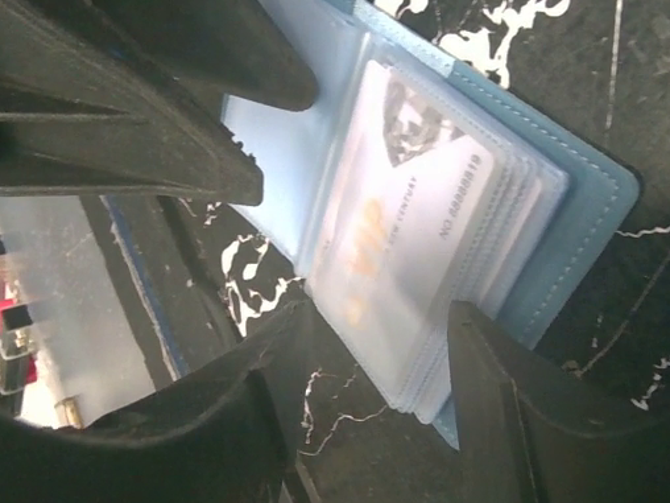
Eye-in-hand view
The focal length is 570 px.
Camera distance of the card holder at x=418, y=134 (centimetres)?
15
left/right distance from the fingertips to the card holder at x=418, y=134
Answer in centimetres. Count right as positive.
1
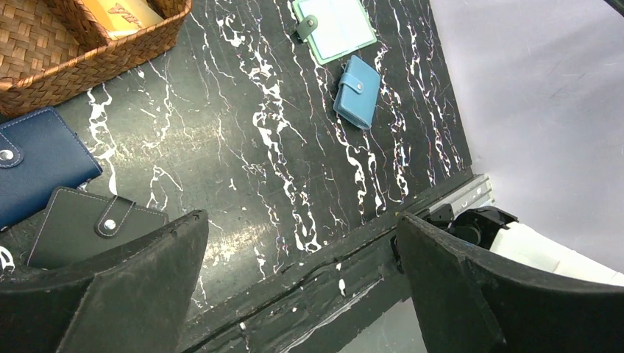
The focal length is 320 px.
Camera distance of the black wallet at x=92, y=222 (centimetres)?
30
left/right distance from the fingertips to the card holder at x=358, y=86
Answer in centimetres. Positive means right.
9
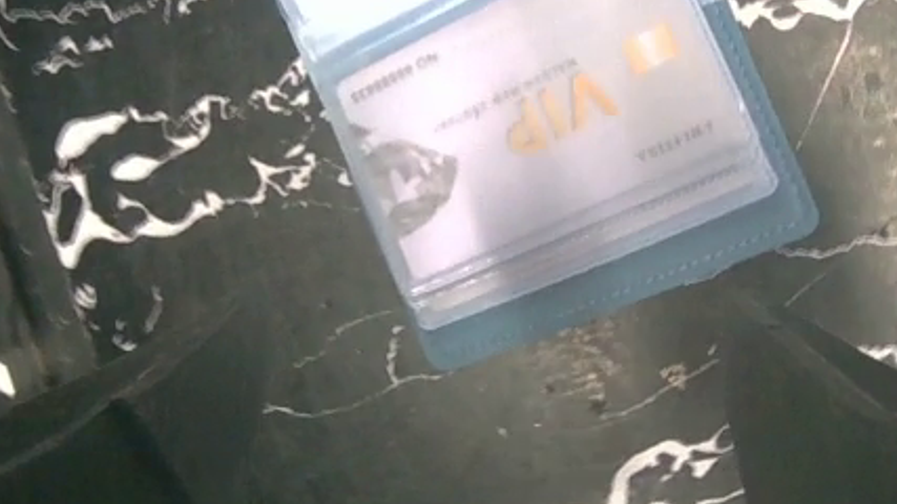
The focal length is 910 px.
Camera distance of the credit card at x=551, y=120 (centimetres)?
21
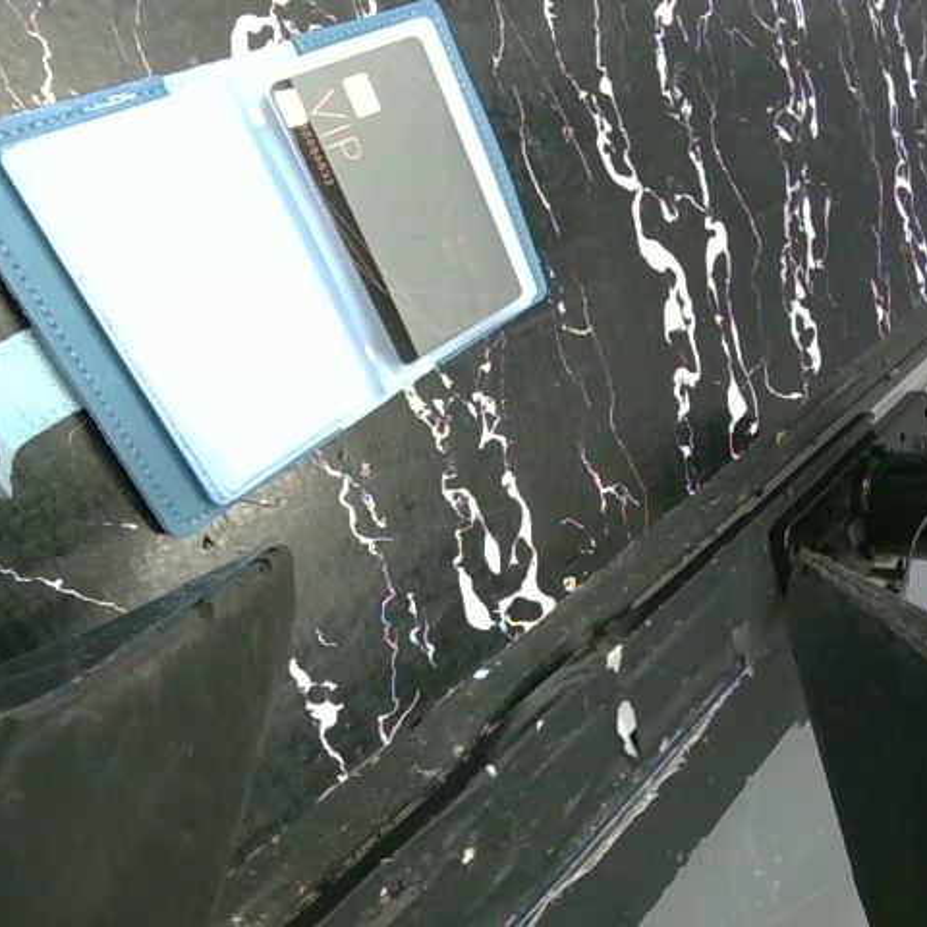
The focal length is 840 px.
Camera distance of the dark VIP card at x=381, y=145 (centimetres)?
25
